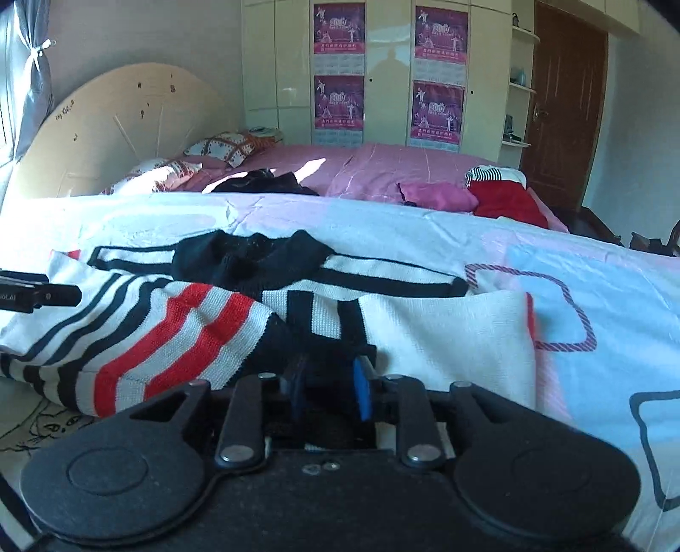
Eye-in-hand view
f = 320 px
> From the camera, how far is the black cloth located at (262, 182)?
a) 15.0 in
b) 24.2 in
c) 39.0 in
c)
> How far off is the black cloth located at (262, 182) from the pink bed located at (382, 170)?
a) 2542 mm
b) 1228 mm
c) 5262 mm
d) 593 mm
d)
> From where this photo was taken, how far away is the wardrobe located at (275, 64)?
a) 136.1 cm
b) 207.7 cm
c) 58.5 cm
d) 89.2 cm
b)
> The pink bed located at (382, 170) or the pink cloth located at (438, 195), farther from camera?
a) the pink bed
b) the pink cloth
a)
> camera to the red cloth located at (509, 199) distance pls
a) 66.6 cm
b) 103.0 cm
b)
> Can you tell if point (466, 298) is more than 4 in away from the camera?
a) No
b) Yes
b)
